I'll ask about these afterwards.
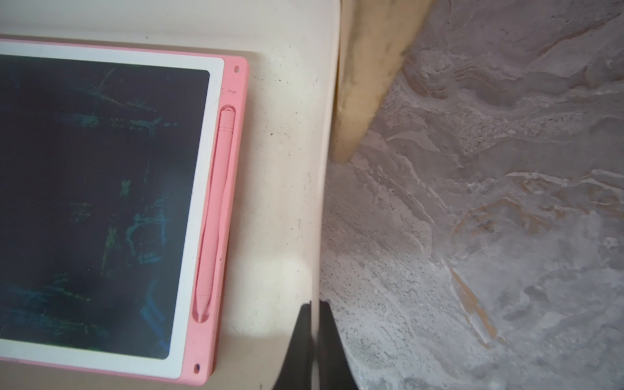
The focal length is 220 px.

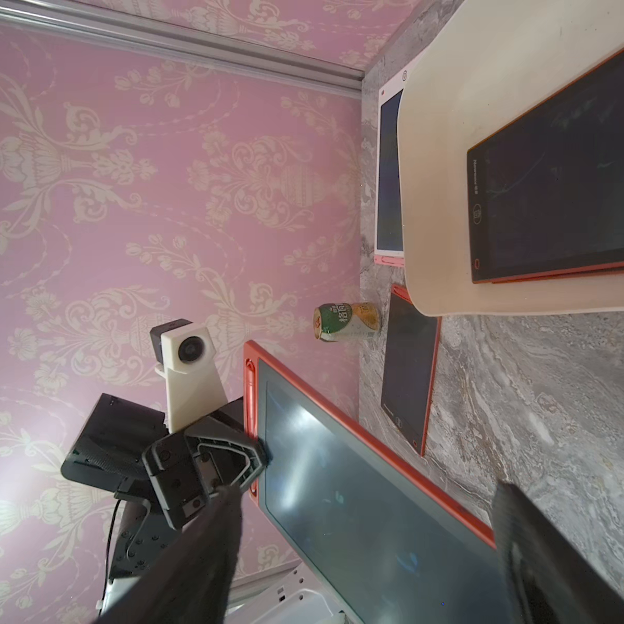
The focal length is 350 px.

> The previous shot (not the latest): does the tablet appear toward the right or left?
left
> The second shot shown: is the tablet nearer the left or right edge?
right
